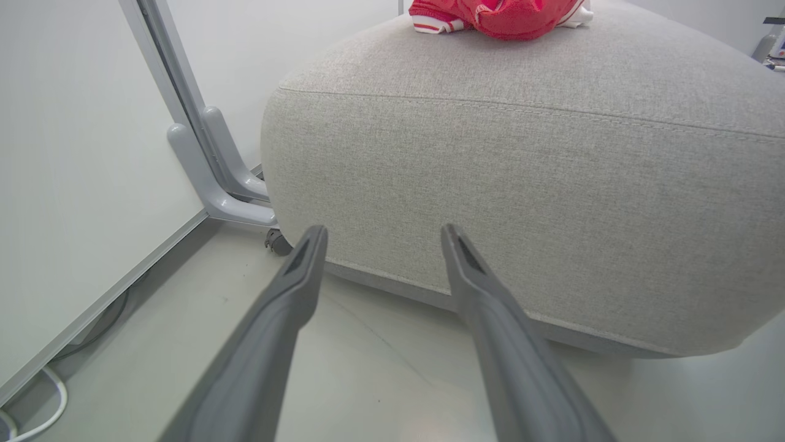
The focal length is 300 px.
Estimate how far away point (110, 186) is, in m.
0.409
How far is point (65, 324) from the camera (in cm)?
37.6
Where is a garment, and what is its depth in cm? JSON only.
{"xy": [508, 19], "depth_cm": 25.3}
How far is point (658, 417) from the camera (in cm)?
33.3
